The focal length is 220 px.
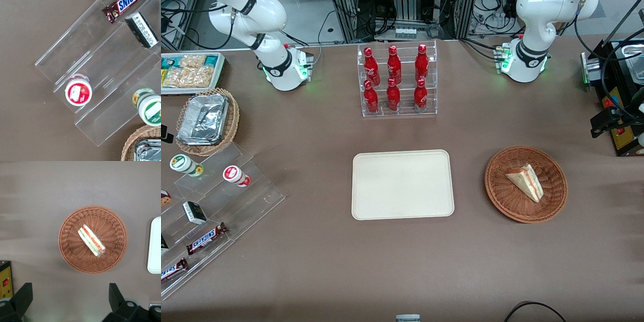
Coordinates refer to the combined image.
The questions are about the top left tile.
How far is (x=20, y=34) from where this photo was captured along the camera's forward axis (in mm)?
576

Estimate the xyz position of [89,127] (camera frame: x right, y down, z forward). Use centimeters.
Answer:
(2.2, 11.4, 53.5)

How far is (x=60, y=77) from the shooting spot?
597mm

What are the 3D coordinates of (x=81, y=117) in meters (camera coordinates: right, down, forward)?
(0.002, 0.089, 0.536)

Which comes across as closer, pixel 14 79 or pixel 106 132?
pixel 106 132

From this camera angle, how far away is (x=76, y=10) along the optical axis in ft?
1.85

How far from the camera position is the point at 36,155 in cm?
65.5

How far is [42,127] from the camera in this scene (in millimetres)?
633

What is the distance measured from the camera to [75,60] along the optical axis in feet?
1.93

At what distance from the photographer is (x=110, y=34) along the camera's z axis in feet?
1.87

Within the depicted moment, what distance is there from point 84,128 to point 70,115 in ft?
0.34

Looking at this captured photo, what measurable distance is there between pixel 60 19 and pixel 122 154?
39.5 centimetres

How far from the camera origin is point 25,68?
1.957 feet

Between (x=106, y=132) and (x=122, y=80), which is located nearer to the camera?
(x=106, y=132)

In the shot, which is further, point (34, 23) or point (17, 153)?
point (17, 153)

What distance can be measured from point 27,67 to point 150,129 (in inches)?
14.67

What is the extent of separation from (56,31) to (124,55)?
18.6 centimetres
